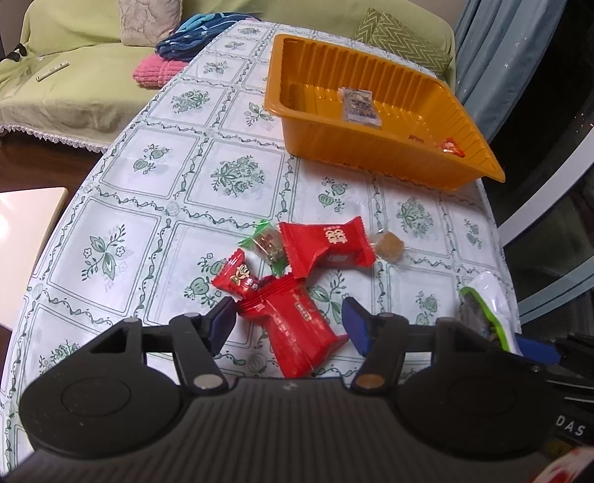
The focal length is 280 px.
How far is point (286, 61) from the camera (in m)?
0.32
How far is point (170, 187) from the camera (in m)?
0.22
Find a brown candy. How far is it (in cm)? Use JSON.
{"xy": [390, 245], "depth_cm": 22.2}
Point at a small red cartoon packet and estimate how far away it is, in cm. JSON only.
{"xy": [238, 279], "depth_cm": 17.7}
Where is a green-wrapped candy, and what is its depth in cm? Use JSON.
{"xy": [266, 242], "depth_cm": 19.6}
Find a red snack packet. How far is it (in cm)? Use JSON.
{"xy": [293, 327], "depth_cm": 15.5}
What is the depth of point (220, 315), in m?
0.12
